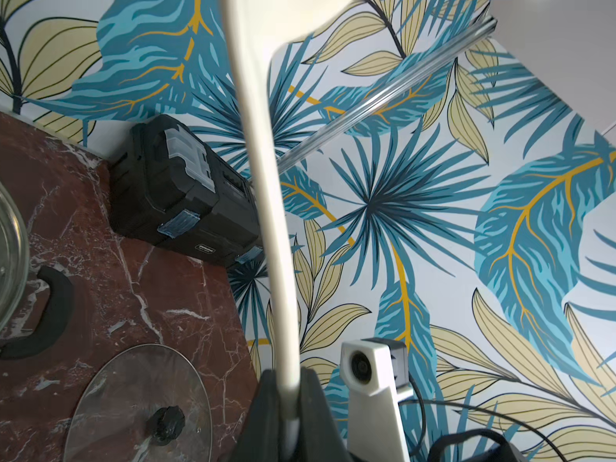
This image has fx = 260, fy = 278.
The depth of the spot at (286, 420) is 7.4 centimeters.
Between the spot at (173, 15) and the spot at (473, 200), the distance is 72.0 centimeters.
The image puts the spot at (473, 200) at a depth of 66.3 centimeters.
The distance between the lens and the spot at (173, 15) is 42.2 centimeters.
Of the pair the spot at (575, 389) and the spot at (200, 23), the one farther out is the spot at (575, 389).
